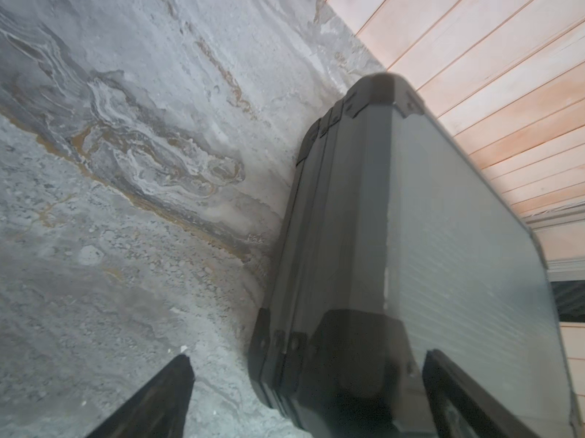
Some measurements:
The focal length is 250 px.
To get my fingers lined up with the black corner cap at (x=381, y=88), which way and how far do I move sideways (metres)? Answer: right 0.049 metres
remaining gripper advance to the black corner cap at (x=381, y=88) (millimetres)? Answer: 123 millimetres
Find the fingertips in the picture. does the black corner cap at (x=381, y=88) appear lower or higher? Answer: higher
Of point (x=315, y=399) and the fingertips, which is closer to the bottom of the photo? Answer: point (x=315, y=399)
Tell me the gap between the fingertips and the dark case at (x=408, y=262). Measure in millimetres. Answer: 69 millimetres
